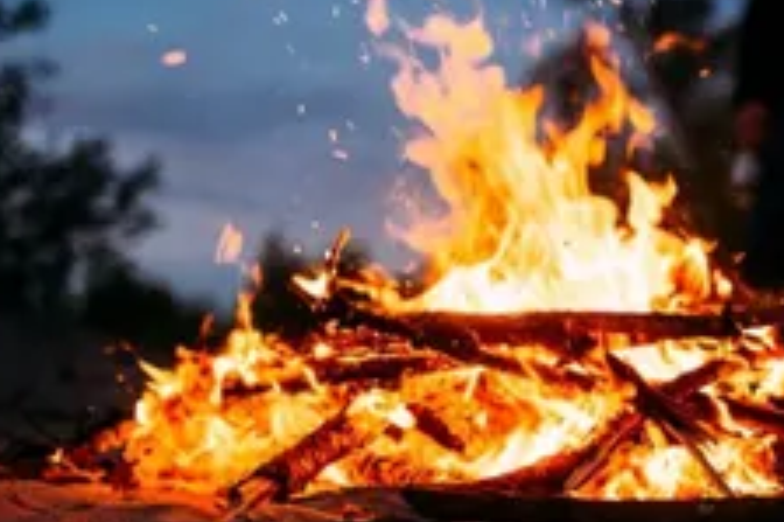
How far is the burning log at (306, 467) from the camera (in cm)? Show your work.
Edge pixels: (230, 513), (367, 419)
Real size ≈ 43.2 cm
Size in the image = sqrt((367 - 230)^2 + (513 - 419)^2) = 166 px
Focal length ≈ 1310 px
Depth = focal length * real size / size in the image = 1310 * 43.2 / 166 = 340.9 cm
